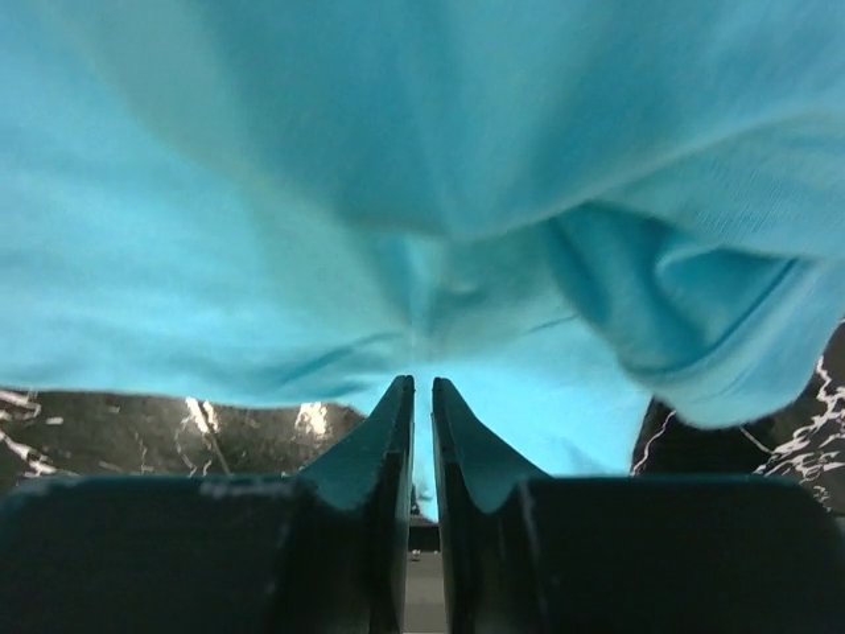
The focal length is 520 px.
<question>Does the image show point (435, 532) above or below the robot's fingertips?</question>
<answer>Below</answer>
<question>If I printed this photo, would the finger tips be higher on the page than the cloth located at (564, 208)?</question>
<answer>No</answer>
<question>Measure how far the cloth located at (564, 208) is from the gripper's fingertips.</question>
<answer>About 7cm</answer>
